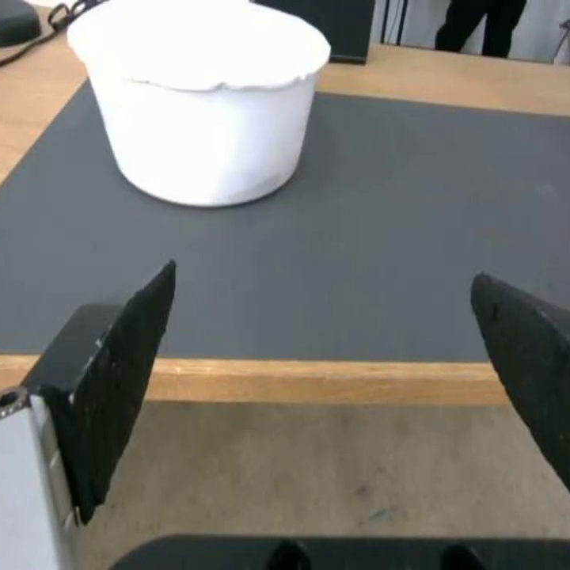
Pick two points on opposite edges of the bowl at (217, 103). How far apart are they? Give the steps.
Real size: about 17.5 cm
Edge pixels: (97, 103), (311, 103)
Size in the image = 311 - 97 = 214 px
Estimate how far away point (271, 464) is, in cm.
99.9
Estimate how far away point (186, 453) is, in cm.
100.4
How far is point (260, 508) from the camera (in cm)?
93.0
